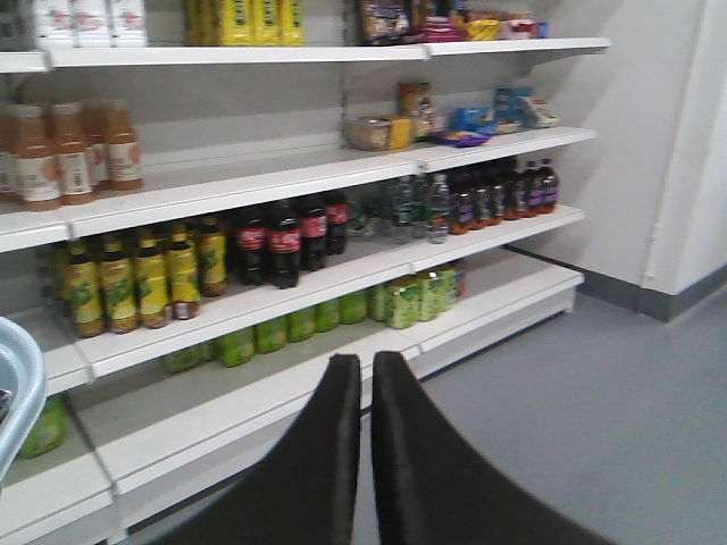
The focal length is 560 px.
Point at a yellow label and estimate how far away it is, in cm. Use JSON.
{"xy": [82, 275], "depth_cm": 107.2}
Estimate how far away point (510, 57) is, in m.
2.179
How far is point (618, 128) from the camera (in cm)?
218.6
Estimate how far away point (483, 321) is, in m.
1.893
